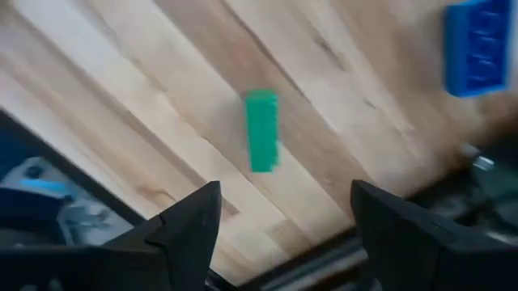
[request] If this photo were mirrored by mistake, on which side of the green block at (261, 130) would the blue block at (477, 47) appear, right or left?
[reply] left
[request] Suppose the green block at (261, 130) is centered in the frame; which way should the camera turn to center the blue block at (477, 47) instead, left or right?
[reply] right
